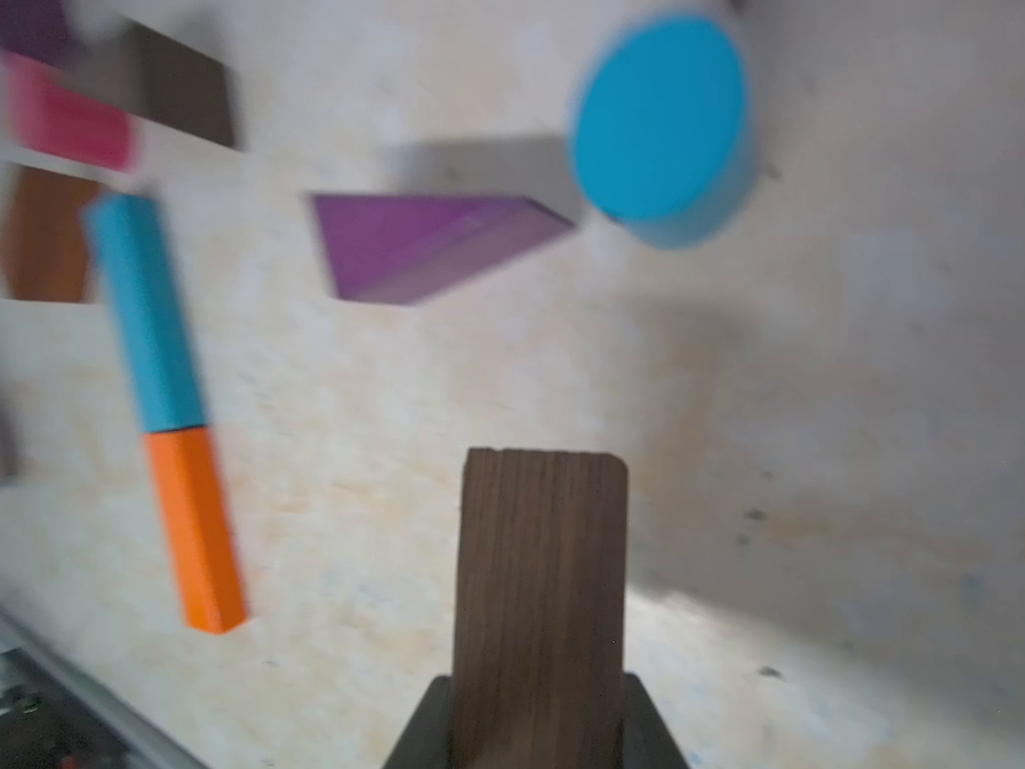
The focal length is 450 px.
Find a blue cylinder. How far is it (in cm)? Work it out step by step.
Position in the image: (665, 149)
Edges: (573, 148), (748, 120)
Size in the image = sqrt((748 - 573)^2 + (148 - 120)^2) = 177 px
Actual size ≈ 2.7 cm
Depth = focal length * actual size / size in the image = 450 * 2.7 / 177 = 6.9 cm
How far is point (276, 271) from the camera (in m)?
0.161
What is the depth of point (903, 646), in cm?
9.4
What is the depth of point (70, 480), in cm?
28.5
